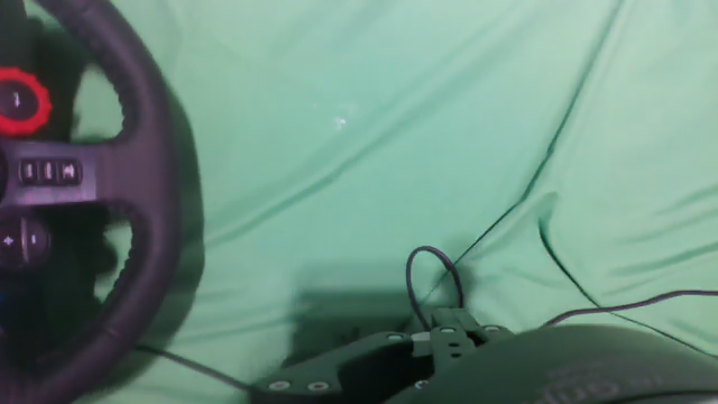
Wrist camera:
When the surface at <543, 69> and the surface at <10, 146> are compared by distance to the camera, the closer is the surface at <10, 146>.
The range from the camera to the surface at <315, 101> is 41.7 centimetres.
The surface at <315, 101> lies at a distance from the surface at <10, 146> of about 21.3 centimetres.
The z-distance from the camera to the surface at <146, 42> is 40.8 centimetres.
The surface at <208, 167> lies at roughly 41.4 centimetres from the camera.
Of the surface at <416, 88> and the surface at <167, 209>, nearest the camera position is the surface at <167, 209>.
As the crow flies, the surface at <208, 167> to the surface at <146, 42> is 11.1 centimetres.
